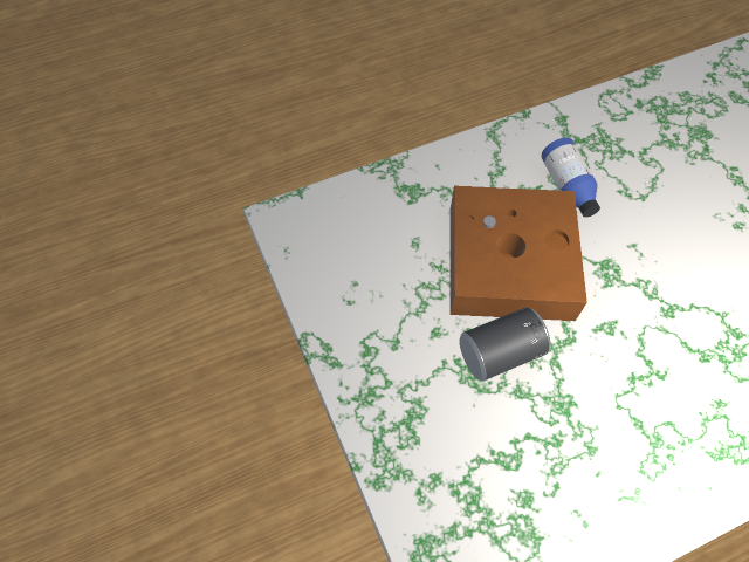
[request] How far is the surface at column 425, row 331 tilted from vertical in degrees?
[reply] about 90°
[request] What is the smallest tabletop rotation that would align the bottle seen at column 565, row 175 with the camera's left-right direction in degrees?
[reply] about 74°
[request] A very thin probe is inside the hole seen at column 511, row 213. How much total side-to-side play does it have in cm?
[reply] about 1.6 centimeters
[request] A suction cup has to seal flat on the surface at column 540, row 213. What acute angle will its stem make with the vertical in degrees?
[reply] about 0°
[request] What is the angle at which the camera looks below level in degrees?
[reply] about 61°
